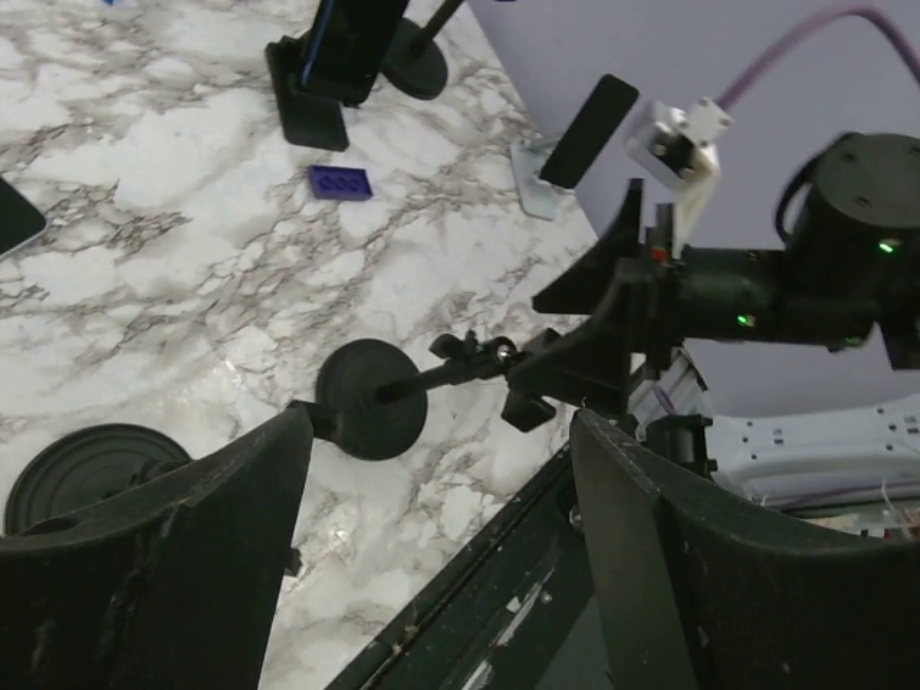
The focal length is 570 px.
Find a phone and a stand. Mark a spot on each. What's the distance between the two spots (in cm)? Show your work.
Phone: at (352, 32), depth ≈ 50.7 cm
Stand: at (417, 65), depth ≈ 69.3 cm
Offset in the image plane ≈ 7.8 cm
Depth offset = 69.3 - 50.7 = 18.6 cm
Total distance = √(offset in the image plane² + depth offset²) = √(7.8² + 18.6²) = 20.2 cm
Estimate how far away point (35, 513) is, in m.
0.339
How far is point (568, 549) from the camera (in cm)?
61.8
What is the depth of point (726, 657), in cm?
6.6
